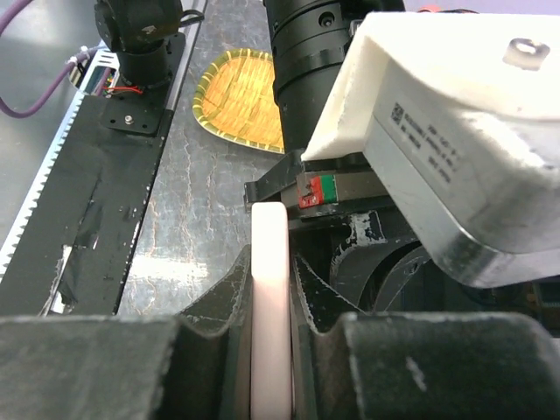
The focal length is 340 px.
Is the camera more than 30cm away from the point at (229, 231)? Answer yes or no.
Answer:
yes
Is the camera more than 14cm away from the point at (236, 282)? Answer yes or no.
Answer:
no
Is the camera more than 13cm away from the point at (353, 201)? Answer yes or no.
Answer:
no
